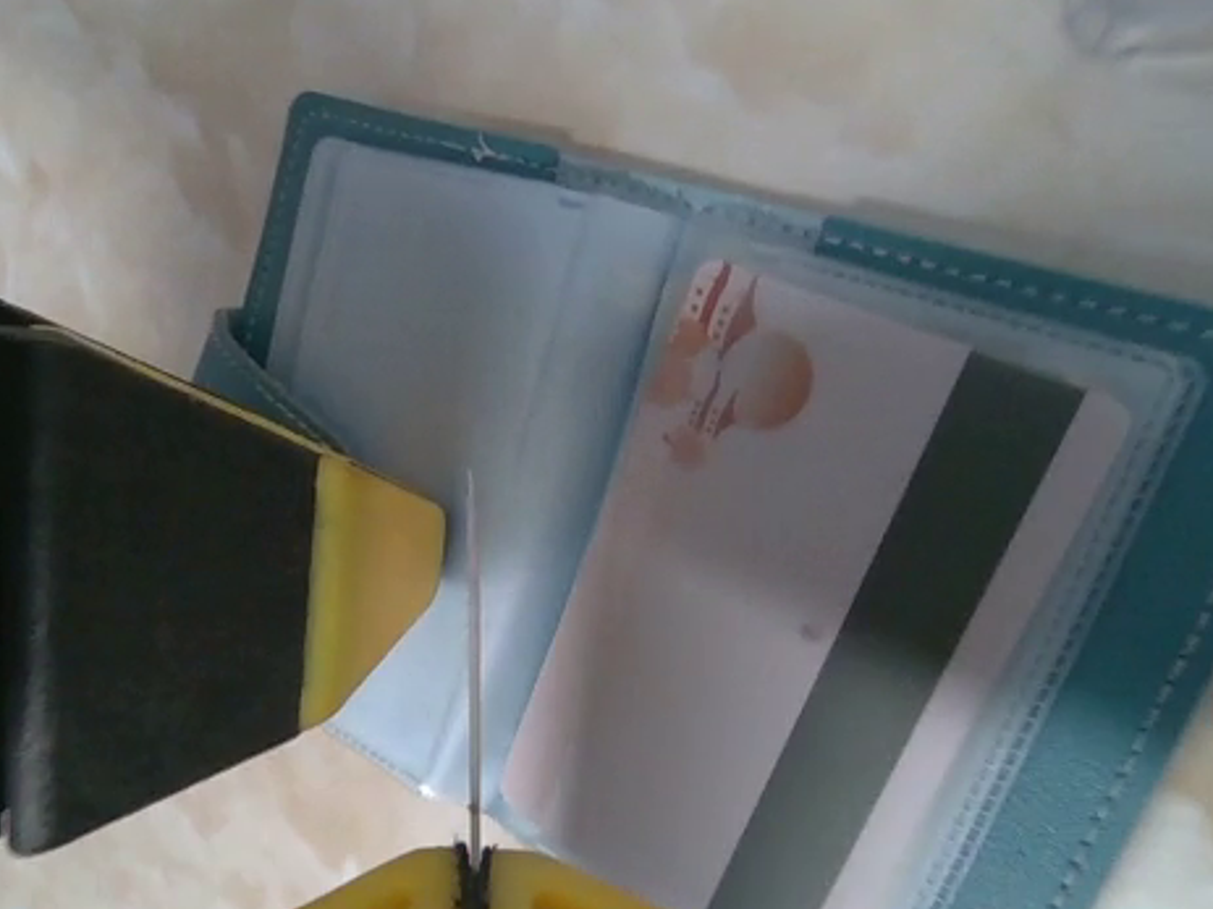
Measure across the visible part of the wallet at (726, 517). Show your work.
Real span ~ 16.3 cm
Edge pixels: (255, 274), (1172, 747)
Span in the image = sqrt((1172 - 255)**2 + (747 - 274)**2) = 1032 px
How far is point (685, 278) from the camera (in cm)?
14.7
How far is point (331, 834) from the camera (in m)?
0.198
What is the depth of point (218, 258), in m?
0.206
